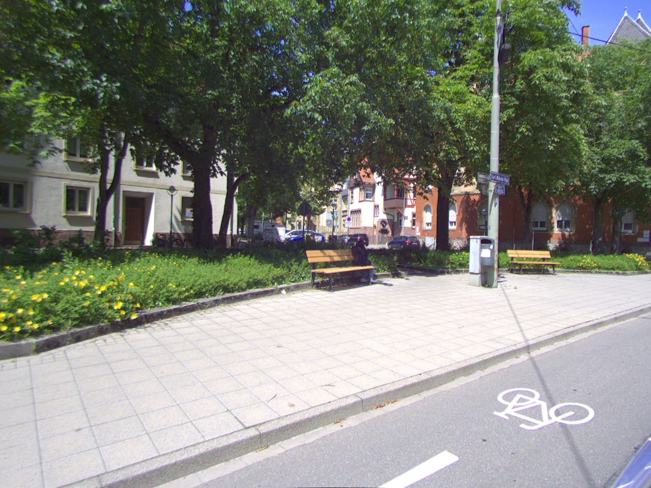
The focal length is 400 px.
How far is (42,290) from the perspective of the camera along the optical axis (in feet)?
15.2

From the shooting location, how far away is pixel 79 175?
2356 cm

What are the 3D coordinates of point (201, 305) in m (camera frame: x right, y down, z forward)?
(-1.94, 0.93, 6.41)

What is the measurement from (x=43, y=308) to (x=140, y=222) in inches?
948

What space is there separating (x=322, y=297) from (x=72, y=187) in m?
21.7

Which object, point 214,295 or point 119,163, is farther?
point 119,163

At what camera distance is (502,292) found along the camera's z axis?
381 inches

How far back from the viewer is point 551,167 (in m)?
18.7

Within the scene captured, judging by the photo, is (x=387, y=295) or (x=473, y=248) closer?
(x=387, y=295)

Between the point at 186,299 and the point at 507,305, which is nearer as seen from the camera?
the point at 186,299

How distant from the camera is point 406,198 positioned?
54505mm

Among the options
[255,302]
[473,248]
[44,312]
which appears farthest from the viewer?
[473,248]

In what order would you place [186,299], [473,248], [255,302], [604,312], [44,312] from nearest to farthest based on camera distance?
[44,312]
[186,299]
[255,302]
[604,312]
[473,248]

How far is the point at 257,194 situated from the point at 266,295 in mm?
22158

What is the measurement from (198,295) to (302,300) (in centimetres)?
183

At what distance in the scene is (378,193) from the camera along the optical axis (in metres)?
59.4

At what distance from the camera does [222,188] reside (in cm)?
2950

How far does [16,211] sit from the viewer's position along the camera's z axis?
21336 mm

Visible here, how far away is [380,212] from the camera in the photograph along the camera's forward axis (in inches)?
2303

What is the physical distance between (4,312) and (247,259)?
4.93m

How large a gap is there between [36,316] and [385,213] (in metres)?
54.7

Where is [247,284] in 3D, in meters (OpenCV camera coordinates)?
(-1.49, 0.75, 7.85)

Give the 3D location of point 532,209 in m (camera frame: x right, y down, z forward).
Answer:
(18.35, -2.95, 35.13)
